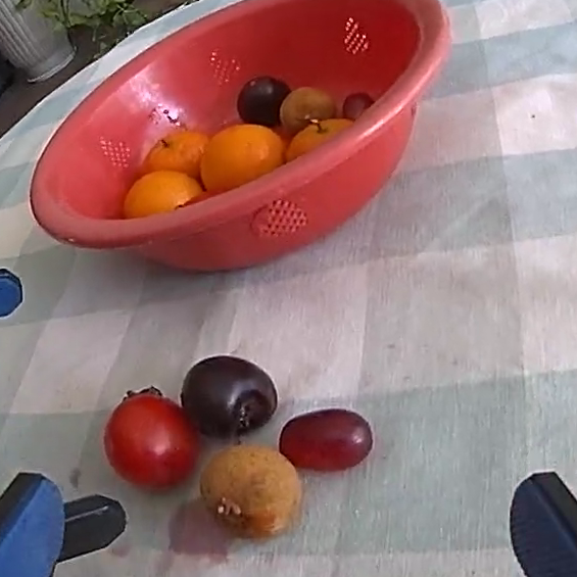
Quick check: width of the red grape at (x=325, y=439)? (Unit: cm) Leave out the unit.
1.8
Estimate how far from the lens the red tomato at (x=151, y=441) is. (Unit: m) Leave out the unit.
0.186
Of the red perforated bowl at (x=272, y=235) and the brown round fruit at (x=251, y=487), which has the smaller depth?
brown round fruit
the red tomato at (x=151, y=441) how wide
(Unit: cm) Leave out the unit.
2.9
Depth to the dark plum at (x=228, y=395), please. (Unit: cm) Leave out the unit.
18.8
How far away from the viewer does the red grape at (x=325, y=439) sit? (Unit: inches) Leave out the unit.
6.9
